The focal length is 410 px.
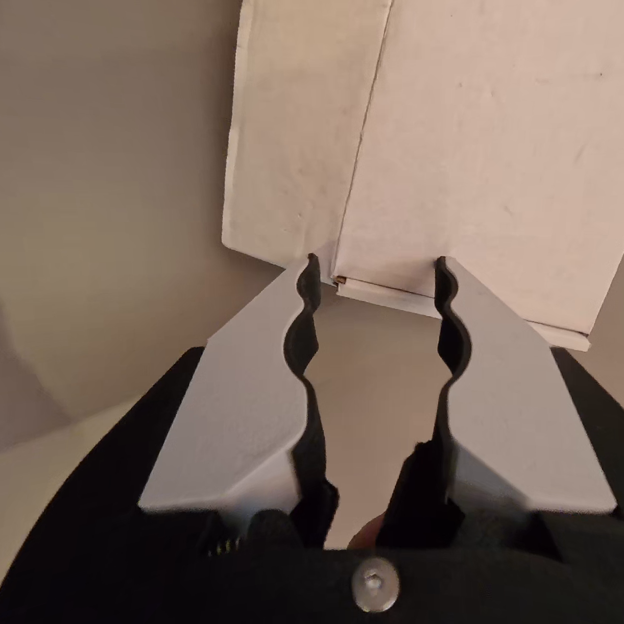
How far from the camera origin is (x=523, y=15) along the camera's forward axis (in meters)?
0.117

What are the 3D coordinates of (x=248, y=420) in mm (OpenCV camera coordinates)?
(-10, 19, 78)

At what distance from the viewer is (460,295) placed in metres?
0.105

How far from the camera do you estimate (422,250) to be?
145 millimetres

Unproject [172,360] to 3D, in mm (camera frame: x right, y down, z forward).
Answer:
(-68, 24, 226)

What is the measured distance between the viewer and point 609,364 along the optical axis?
8.03 inches

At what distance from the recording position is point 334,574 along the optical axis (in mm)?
51

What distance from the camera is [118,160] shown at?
195 millimetres

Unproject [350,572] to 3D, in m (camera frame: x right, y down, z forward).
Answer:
(0.005, 0.032, 0.051)

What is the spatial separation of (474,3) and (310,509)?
0.251 metres

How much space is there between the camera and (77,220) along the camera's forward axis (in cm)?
20.6

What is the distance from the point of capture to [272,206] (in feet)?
0.509

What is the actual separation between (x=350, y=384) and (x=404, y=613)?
17.5cm

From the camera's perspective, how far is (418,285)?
0.490 feet
